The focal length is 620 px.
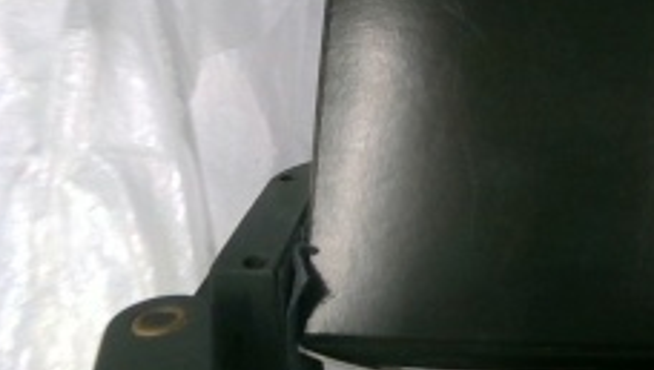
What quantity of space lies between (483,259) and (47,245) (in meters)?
0.137

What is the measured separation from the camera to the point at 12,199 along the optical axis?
0.585 ft

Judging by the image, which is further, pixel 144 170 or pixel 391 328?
pixel 144 170

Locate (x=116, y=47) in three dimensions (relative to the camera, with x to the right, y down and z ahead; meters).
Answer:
(-0.059, -0.040, 0.188)

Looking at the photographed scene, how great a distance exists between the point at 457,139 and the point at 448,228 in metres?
0.011

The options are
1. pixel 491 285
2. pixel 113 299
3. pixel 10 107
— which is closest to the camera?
pixel 491 285

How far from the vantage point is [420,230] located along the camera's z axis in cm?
6.9

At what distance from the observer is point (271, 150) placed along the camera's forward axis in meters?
0.170

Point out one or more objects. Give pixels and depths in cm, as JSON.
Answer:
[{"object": "box", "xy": [506, 96], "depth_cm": 7.2}, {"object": "bag", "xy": [104, 139], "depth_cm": 18.0}]

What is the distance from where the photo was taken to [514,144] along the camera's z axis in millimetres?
70

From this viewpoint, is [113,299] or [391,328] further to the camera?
[113,299]

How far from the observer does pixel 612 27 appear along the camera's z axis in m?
0.073

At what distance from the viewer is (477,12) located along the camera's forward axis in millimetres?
76

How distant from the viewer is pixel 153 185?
0.174 meters

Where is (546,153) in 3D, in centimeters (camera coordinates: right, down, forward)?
(2.5, -0.4, 6.9)

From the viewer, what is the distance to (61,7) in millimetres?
195

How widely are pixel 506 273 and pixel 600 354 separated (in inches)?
0.54

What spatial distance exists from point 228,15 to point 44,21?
54 mm
